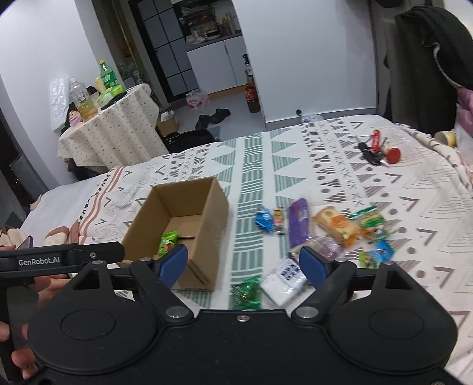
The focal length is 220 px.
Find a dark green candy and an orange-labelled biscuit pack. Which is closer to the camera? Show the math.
Dark green candy: pixel (246, 293), depth ≈ 30.5 cm
Orange-labelled biscuit pack: pixel (337, 224), depth ≈ 35.4 cm
Compare the depths: 30.5 < 35.4
Closer: dark green candy
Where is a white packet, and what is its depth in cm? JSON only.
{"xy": [286, 279], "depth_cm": 30.7}
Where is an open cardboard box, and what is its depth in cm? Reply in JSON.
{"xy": [207, 213], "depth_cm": 36.8}
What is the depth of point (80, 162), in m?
0.87
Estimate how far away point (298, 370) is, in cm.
3.5
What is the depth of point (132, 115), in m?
0.94
